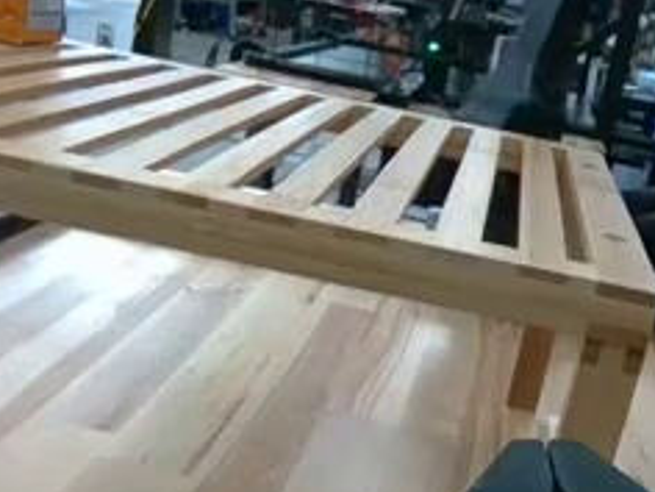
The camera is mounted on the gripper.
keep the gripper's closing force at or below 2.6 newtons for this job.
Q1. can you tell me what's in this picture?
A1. a raised, slatted light-wood rack stands over a smooth wooden surface, with dark gripper tips at the bottom edge and a cluttered room behind.

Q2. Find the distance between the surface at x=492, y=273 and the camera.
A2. ~26.4 centimetres

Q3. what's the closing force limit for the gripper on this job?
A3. 2.6 newtons

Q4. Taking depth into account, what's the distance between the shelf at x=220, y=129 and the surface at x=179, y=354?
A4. ~22.3 centimetres

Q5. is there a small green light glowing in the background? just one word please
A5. yes

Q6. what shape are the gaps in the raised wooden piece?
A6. long, narrow rectangles

